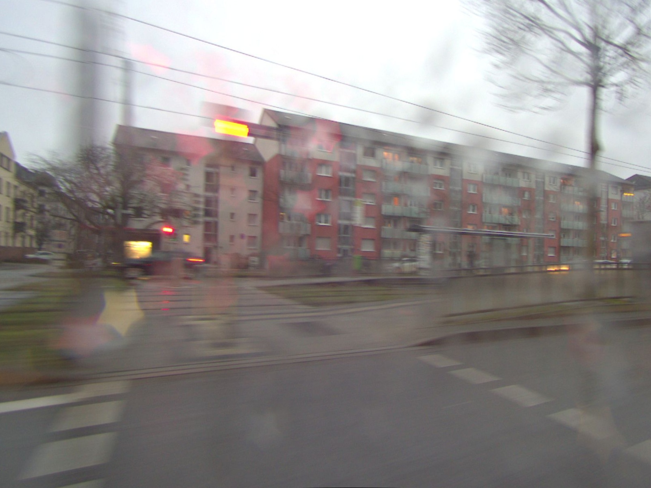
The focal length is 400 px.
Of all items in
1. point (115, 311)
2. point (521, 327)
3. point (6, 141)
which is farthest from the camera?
point (6, 141)

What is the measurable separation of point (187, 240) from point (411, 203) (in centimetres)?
2685

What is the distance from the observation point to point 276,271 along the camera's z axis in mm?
19022

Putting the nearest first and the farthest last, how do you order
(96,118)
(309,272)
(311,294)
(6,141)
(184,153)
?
(96,118) → (311,294) → (309,272) → (184,153) → (6,141)

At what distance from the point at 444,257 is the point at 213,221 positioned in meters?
31.9

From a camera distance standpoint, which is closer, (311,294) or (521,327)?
(521,327)

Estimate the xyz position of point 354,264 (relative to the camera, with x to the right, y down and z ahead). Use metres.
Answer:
(1.44, 0.96, 19.31)

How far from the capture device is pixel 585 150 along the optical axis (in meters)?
10.1

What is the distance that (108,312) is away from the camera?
802cm

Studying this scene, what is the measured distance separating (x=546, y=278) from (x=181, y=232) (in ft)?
134

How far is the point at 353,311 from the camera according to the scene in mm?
8826

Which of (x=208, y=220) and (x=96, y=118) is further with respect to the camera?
(x=208, y=220)

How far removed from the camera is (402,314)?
317 inches

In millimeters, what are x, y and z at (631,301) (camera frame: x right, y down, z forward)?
(7590, 1383, 9440)

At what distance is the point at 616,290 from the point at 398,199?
40.5m

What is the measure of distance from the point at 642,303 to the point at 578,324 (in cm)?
355

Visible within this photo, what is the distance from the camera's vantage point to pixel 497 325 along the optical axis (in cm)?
712

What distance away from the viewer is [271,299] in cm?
1068

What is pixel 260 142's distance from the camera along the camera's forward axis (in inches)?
241

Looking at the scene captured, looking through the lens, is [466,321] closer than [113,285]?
Yes

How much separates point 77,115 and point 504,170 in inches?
2381

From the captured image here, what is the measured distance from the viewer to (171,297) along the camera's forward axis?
1075cm

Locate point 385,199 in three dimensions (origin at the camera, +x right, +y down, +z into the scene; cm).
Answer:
(741, -525, 4883)
